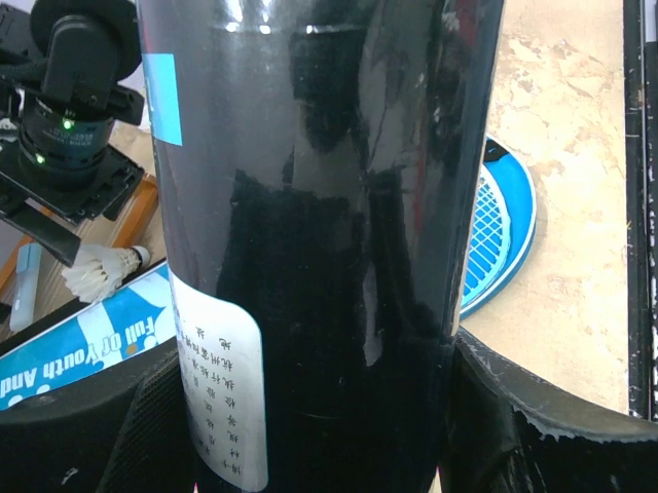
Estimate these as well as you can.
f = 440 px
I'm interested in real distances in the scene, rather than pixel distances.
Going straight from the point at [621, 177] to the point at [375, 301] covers 404 millimetres.
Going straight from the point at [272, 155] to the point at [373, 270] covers 25 millimetres.
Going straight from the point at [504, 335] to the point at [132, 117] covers 331 millimetres.
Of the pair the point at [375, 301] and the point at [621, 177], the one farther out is the point at [621, 177].
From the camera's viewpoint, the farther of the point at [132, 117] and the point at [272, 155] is the point at [132, 117].
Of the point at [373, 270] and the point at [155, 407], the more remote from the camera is the point at [155, 407].
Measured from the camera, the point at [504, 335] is 346 millimetres away.
